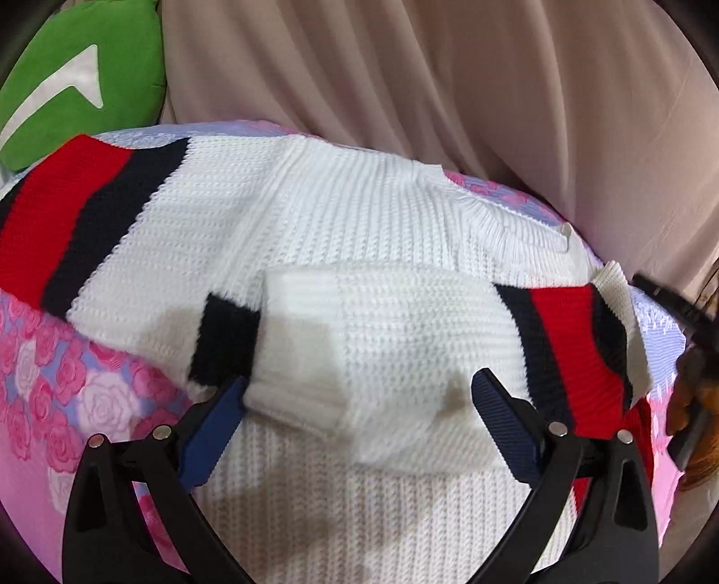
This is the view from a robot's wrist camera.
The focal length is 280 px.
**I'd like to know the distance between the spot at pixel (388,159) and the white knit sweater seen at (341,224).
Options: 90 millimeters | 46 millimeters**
90 millimeters

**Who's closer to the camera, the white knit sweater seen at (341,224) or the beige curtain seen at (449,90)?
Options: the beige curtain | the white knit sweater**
the white knit sweater

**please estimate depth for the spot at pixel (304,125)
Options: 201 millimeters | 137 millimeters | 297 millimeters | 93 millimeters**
297 millimeters

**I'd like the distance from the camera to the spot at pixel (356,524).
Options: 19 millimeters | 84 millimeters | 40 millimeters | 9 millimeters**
84 millimeters

